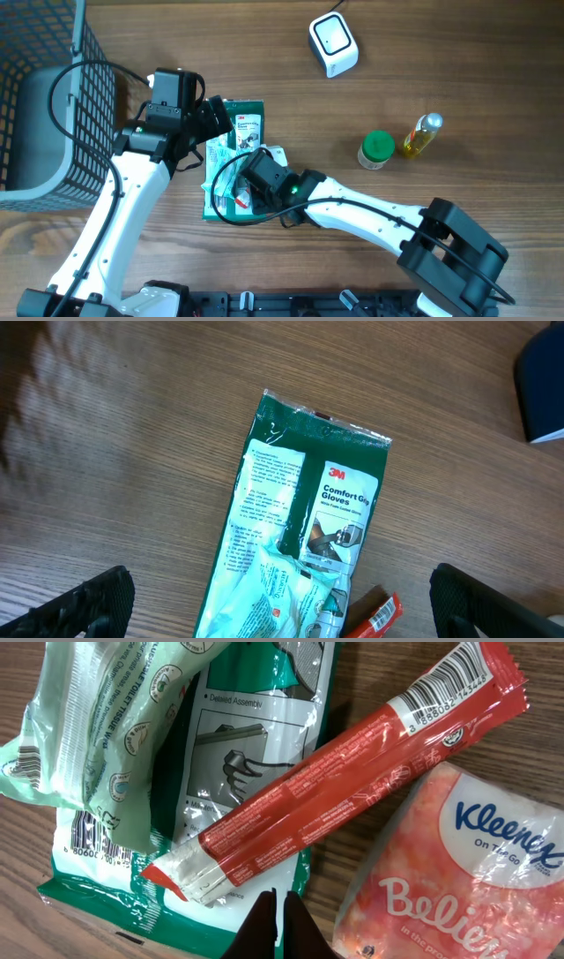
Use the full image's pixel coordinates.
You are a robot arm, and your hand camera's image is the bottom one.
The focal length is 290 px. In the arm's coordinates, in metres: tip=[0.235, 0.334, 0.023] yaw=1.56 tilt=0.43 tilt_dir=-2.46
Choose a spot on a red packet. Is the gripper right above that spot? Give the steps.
Red packet: at (353, 774)
Spot straight below the gripper: (296, 877)
Gap right in the picture ≈ 0.022 m
Gap up in the picture ≈ 0.043 m
Picture right, in the arm's axes = (cos(yaw), sin(yaw)) = (cos(1.56), sin(1.56)) = (0.011, 1.000)
Picture up, in the arm's axes = (-sin(yaw), cos(yaw)) = (-1.000, 0.011)
Move = gap right × picture right + gap up × picture up = 0.022 × (0.011, 1.000) + 0.043 × (-1.000, 0.011) = (-0.043, 0.022) m
Goal = tip + move = (0.235, 0.334) + (-0.043, 0.022) = (0.192, 0.356) m
Length of the move = √((-0.043)² + 0.022²) = 0.048 m
Lined up (within 0.02 m)? 0.048 ≥ 0.02, so no
